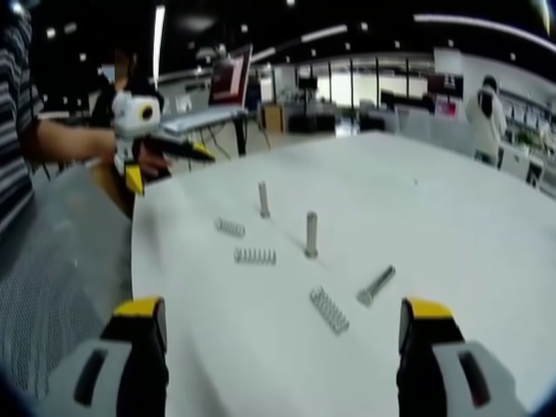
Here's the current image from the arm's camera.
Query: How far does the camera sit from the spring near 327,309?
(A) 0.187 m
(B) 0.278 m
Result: (A) 0.187 m
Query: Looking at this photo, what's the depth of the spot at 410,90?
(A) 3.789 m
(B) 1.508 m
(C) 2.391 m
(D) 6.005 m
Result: (A) 3.789 m
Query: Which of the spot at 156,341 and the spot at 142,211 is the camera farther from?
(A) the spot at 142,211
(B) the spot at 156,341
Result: (A) the spot at 142,211
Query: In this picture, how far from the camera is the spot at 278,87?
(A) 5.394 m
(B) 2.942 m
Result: (A) 5.394 m
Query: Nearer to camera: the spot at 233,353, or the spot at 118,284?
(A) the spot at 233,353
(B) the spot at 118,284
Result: (A) the spot at 233,353
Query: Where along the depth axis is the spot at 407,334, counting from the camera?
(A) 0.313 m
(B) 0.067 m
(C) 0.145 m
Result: (B) 0.067 m
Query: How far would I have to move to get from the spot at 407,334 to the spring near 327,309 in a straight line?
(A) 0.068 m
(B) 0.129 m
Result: (B) 0.129 m
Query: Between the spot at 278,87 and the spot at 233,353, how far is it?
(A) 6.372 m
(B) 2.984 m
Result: (A) 6.372 m
